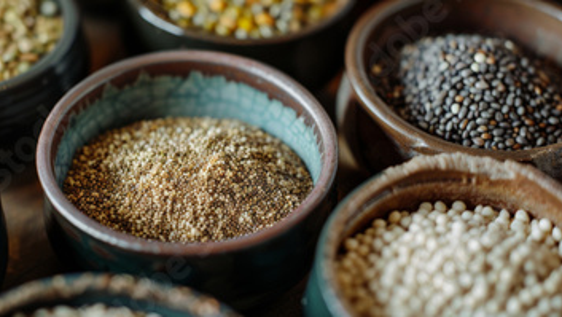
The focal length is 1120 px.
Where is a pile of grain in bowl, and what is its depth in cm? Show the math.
Position in the image: (188, 179)
Edge pixels: (67, 179), (309, 179)
Apparent span = 309 - 67 = 242 px
Real span: about 8.1 cm
Distance from the camera = focal length * real span / apparent span = 1120 * 8.1 / 242 = 37.5 cm
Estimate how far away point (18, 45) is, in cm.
42.8
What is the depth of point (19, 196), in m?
0.43
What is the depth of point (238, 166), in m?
0.38
